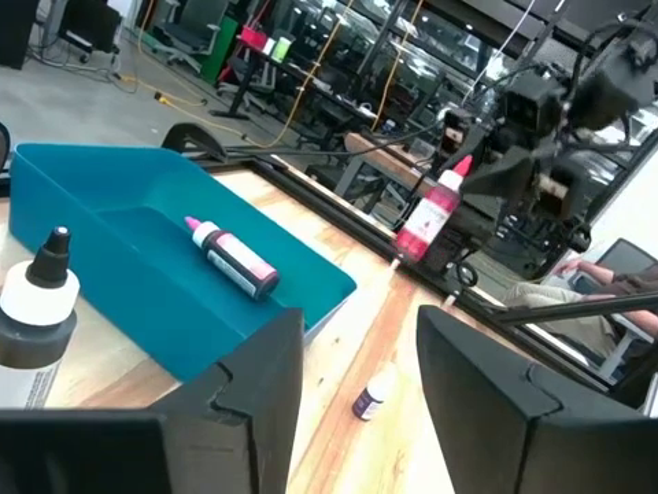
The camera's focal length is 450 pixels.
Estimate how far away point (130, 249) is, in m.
0.288
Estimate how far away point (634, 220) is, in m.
3.651
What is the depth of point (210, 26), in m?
4.196
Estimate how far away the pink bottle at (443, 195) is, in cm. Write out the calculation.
Physical size ~ 12.6 cm
Edges: (403, 255), (470, 157)
Size in pixels = sqrt((470 - 403)**2 + (255 - 157)**2) = 119 px
Distance = focal length * physical size / size in pixels = 450 * 12.6 / 119 = 47.6 cm
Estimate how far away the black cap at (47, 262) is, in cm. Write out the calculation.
Physical size ~ 2.4 cm
Edges: (45, 287), (52, 230)
Size in pixels = sqrt((52 - 45)**2 + (287 - 230)**2) = 57 px
Distance = focal length * physical size / size in pixels = 450 * 2.4 / 57 = 18.9 cm
